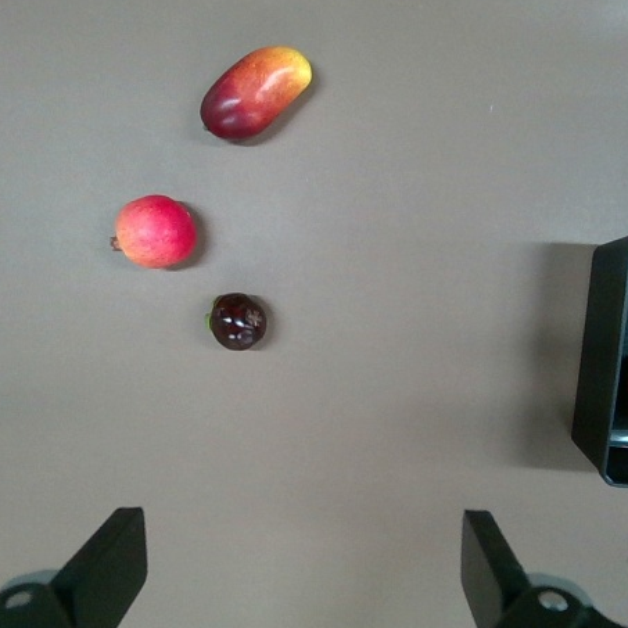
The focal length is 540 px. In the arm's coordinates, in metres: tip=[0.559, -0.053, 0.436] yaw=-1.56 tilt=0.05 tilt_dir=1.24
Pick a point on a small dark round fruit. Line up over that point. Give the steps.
Small dark round fruit: pixel (236, 320)
Where the gripper would land: (347, 361)
Error right in the picture ≈ -0.112 m
Error up in the picture ≈ 0.050 m
Picture right, in the arm's axes = (cos(yaw), sin(yaw)) = (cos(-1.56), sin(-1.56)) = (0.011, -1.000)
Picture up, in the arm's axes = (-sin(yaw), cos(yaw)) = (1.000, 0.011)
Move = error right × picture right + error up × picture up = -0.112 × (0.011, -1.000) + 0.050 × (1.000, 0.011) = (0.049, 0.113) m
Goal = tip + move = (0.559, -0.053) + (0.049, 0.113) = (0.608, 0.060) m
Length of the move = √(0.049² + 0.113²) = 0.123 m
Lined up already (within 0.02 m)? 0.123 ≥ 0.02, so no
